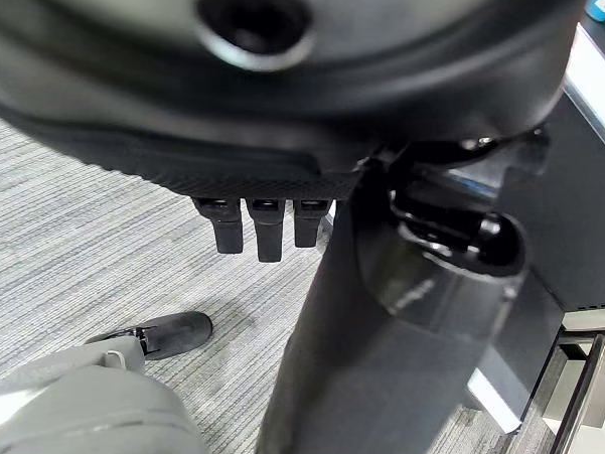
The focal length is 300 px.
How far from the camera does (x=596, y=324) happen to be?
0.54 metres

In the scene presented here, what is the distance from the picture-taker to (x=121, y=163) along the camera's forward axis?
66 millimetres

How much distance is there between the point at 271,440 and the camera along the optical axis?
0.323ft

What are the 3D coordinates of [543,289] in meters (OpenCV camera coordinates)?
(0.466, 0.121, 0.570)

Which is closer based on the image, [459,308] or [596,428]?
[459,308]

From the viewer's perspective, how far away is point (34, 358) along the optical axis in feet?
1.61

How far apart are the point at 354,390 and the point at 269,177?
52mm

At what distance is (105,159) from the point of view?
2.51 inches

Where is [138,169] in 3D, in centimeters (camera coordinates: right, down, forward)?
(-3.5, -1.2, 6.8)

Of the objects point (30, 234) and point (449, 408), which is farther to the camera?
point (30, 234)

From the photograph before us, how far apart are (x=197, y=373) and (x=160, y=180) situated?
55.2cm

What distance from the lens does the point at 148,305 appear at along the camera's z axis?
0.55 metres

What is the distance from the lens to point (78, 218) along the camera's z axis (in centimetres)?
54.9

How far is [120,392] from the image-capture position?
0.678ft

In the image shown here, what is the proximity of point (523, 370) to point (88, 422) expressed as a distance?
64.4cm

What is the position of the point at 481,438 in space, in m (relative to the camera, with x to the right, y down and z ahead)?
(0.388, 0.458, 0.635)

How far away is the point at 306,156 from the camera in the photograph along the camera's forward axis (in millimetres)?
62

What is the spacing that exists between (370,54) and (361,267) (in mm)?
38

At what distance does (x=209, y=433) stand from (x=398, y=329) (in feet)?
1.95

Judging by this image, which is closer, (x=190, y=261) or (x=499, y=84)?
(x=499, y=84)

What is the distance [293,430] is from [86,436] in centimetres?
16.1
